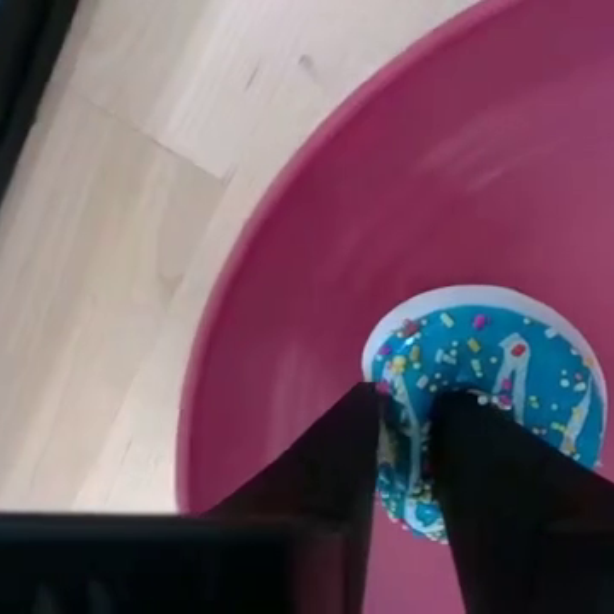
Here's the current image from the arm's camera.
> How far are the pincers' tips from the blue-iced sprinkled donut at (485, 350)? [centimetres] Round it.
Distance is 2 cm.
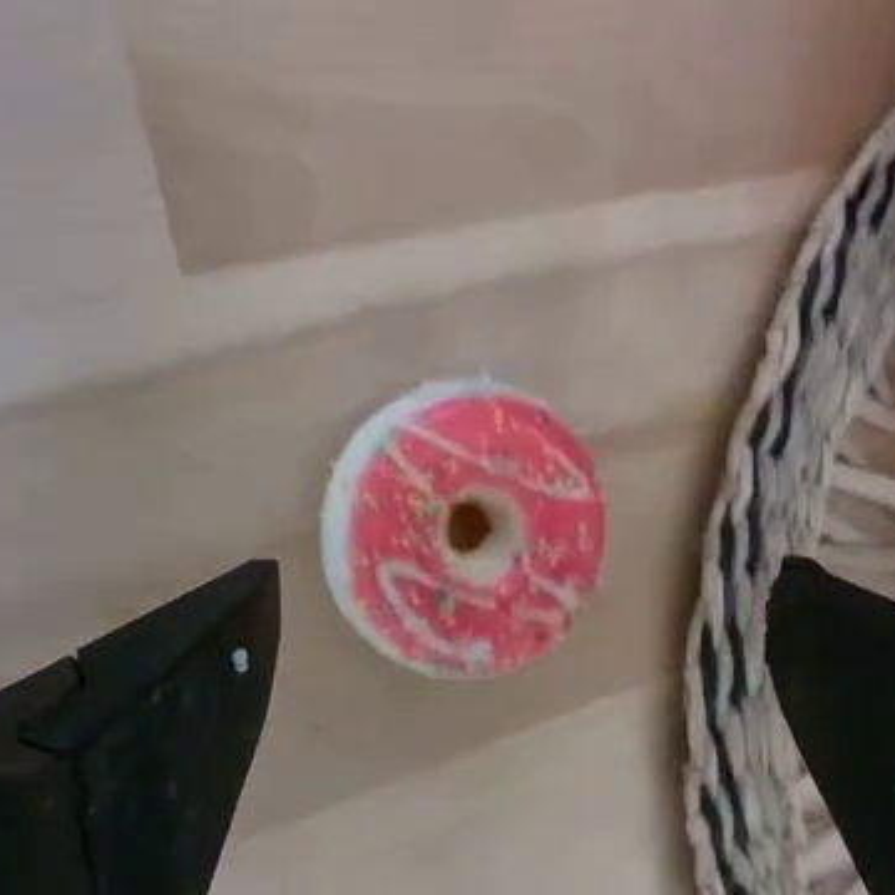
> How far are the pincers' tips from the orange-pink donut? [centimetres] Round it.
Distance is 2 cm.
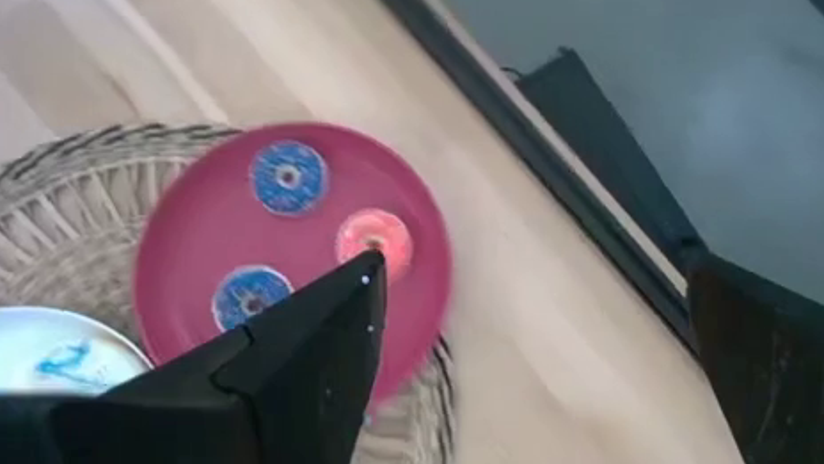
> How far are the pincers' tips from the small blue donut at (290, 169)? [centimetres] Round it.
Distance is 32 cm.
